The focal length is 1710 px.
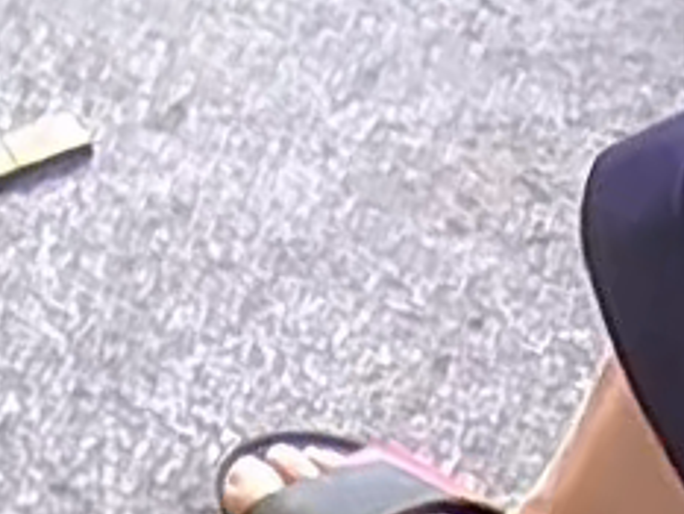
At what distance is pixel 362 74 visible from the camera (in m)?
1.027

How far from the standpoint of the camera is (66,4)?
3.474 feet

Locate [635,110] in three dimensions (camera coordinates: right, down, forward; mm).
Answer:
(176, -88, 1019)

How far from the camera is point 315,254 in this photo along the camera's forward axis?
91.4 cm

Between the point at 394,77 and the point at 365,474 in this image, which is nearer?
the point at 365,474

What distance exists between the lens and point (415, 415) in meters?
0.841

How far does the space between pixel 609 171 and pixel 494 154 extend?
550 millimetres

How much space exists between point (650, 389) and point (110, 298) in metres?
0.504

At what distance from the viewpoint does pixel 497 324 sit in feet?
2.881

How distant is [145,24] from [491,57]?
0.210 m

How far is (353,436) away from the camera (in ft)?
2.679

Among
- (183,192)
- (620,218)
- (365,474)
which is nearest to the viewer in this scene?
(620,218)

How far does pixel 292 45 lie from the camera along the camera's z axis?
3.427ft

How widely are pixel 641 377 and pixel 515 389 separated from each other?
0.422 meters

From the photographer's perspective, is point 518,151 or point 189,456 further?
point 518,151

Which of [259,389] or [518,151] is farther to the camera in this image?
[518,151]

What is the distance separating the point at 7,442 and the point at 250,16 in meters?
0.345

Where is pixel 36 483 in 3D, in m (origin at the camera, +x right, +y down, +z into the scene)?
(-0.140, 0.104, 0.810)

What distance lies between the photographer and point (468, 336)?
0.874 m

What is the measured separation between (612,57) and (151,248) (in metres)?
0.316

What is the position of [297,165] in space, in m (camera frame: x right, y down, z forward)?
(-0.024, -0.051, 0.962)

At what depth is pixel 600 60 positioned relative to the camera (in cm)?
104.1

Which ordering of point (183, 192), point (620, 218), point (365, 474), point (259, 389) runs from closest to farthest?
point (620, 218)
point (365, 474)
point (259, 389)
point (183, 192)
